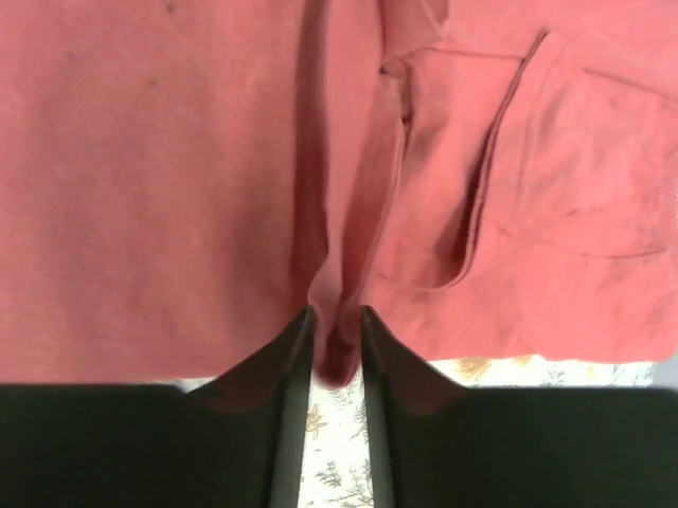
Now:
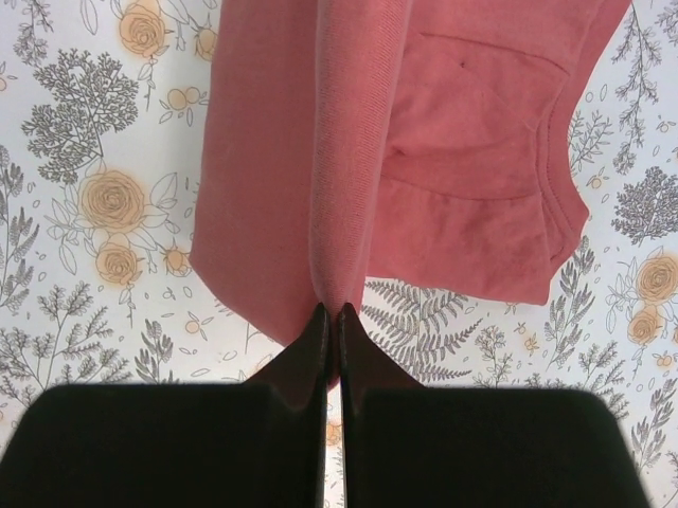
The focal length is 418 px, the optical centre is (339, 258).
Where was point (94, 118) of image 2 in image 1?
out of view
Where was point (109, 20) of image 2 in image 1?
out of view
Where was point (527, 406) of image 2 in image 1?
on the gripper
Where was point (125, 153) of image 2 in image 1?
out of view
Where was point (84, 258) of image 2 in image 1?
out of view
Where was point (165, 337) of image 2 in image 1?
out of view
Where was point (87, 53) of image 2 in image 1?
out of view
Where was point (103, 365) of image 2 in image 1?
out of view
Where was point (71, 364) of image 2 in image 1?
out of view
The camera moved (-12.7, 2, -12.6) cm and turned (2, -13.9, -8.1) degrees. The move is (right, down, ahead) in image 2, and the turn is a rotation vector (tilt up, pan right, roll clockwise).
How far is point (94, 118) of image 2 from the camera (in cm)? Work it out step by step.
Same point in image 1: out of view, so can't triangulate
Depth by eye ≈ 25.7 cm
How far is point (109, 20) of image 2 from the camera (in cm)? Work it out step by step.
Same point in image 1: out of view, so can't triangulate
Depth by eye ≈ 24.7 cm
